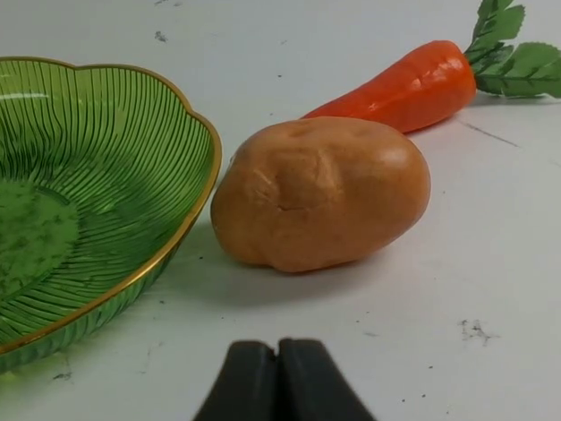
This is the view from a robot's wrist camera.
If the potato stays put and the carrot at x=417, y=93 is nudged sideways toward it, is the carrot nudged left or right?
left
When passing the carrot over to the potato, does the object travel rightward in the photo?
no
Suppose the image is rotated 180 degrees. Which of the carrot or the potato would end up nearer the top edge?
the potato
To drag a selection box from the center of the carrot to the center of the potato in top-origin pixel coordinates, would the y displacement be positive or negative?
positive
